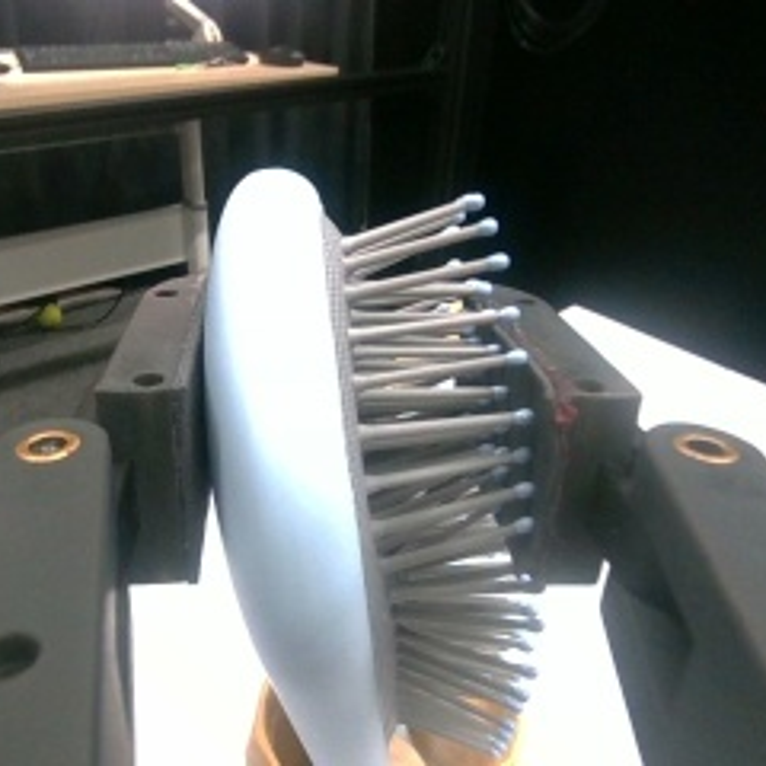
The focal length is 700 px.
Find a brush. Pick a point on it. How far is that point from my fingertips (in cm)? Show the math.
Where the fingertips would meet: pixel (335, 354), depth ~ 10.8 cm
Brush: pixel (311, 330), depth ~ 8.5 cm
Forward = object depth - fingertip depth = 8.5 - 10.8 = -2.3 cm
Right of the fingertips ~ -0.4 cm
Down from the fingertips ~ -0.2 cm
Straight-line distance = sqrt(forward**2 + right**2 + down**2) = sqrt((-2.3)**2 + (-0.4)**2 + (-0.2)**2) = 2.3 cm
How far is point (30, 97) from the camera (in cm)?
103.2
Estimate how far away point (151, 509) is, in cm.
8.5
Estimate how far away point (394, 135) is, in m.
1.399
